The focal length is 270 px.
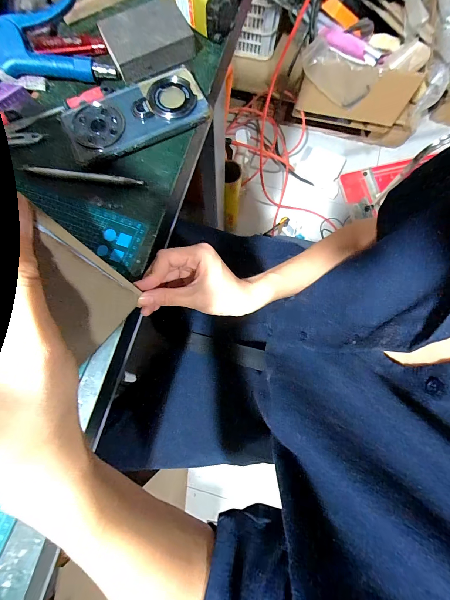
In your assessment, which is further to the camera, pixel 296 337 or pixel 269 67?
pixel 269 67

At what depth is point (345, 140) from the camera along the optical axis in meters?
1.167

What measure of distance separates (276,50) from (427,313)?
145.8cm

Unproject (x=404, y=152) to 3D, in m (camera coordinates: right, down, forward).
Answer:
(0.790, -0.648, 1.179)

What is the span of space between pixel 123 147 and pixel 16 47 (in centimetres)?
16.5

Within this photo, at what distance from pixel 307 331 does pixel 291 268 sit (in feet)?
0.277

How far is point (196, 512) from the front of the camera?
88.0cm

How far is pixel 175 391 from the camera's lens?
46.0cm

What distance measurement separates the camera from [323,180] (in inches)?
45.65

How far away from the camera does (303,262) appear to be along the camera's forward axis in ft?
1.134

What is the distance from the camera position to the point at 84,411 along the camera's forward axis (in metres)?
0.258

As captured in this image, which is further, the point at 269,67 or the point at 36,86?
the point at 269,67

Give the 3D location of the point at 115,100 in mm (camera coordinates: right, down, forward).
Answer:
(-128, -232, 314)

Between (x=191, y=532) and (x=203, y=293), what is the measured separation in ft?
0.670

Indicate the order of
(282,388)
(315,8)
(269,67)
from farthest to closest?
1. (269,67)
2. (315,8)
3. (282,388)

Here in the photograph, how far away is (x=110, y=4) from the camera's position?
357 mm

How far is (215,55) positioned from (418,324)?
395 millimetres

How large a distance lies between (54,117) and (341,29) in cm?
93.7

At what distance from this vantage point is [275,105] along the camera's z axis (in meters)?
1.086

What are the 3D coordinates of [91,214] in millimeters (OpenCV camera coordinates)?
(-148, -94, 296)

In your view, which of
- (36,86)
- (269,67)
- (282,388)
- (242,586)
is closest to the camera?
(242,586)

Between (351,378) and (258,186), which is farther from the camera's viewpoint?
(258,186)

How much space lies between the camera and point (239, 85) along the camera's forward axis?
44.05 inches
